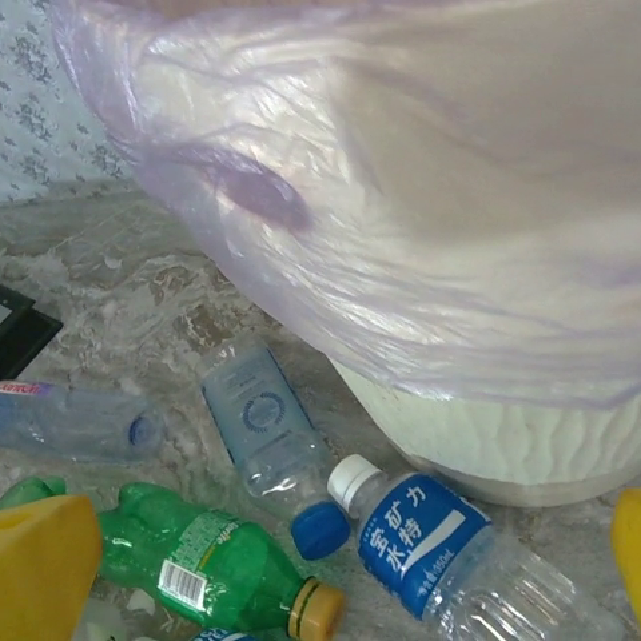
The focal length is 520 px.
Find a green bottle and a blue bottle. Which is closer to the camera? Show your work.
Green bottle: pixel (212, 566), depth ~ 28.1 cm
Blue bottle: pixel (282, 457), depth ~ 31.4 cm
Comparison: 28.1 < 31.4
Answer: green bottle
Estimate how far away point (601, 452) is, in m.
0.231
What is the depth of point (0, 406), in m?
0.410
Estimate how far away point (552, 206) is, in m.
0.096
